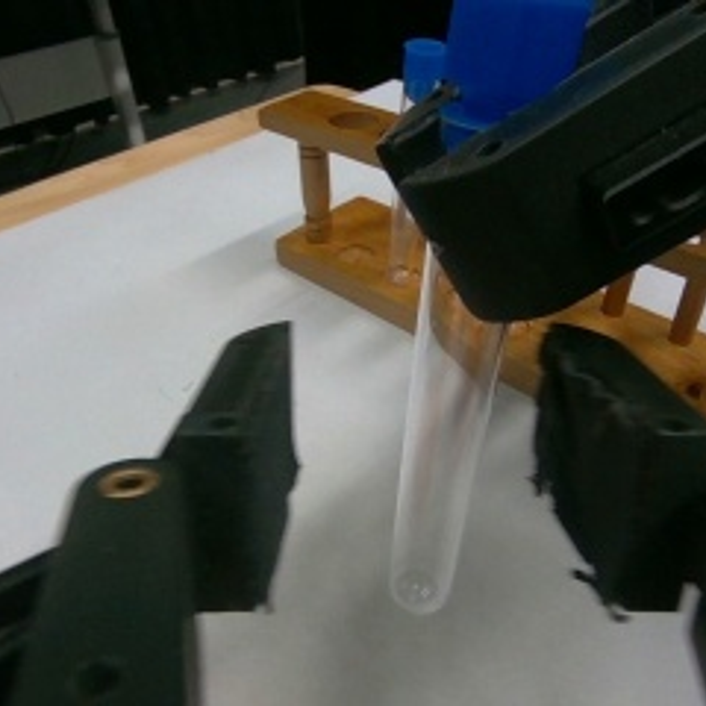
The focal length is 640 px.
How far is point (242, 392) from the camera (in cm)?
8.4
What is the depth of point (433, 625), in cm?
19.5
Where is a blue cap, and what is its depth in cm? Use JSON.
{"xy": [516, 36], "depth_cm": 7.0}
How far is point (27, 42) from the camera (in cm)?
177.0
